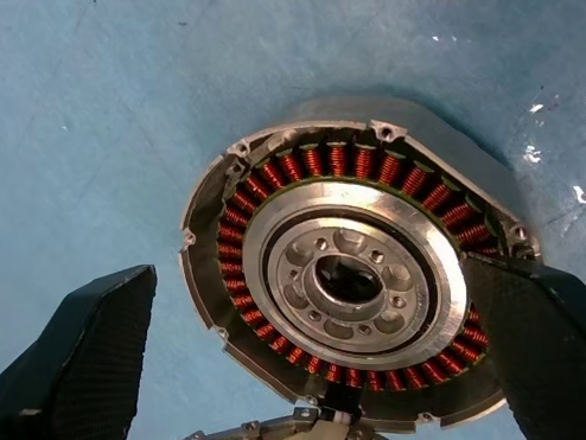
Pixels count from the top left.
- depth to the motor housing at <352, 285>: 0.133 m.
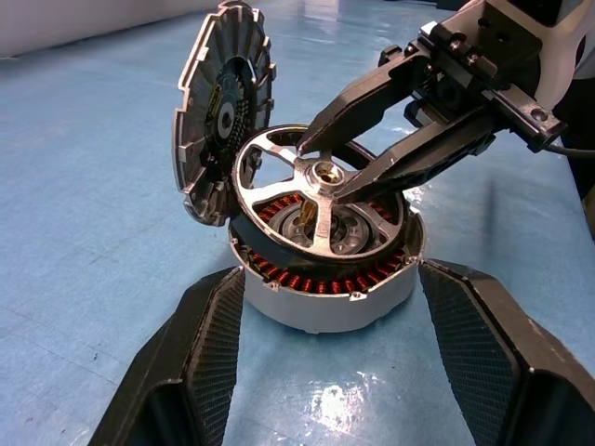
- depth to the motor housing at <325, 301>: 0.138 m.
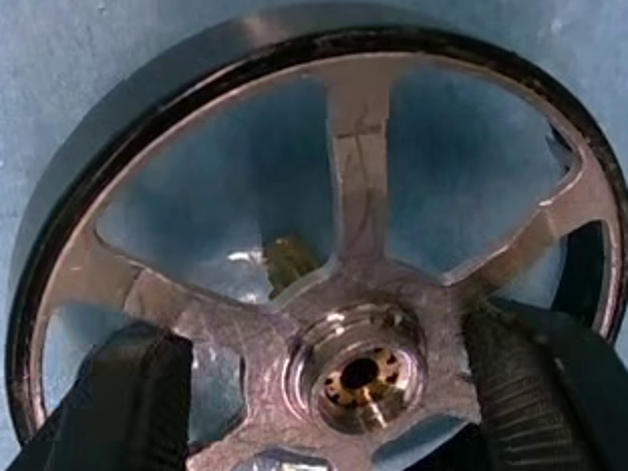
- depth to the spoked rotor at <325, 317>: 0.101 m.
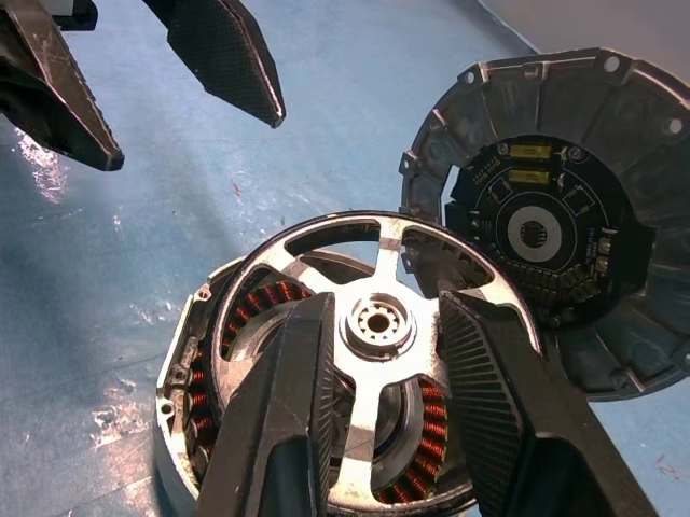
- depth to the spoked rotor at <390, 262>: 0.113 m.
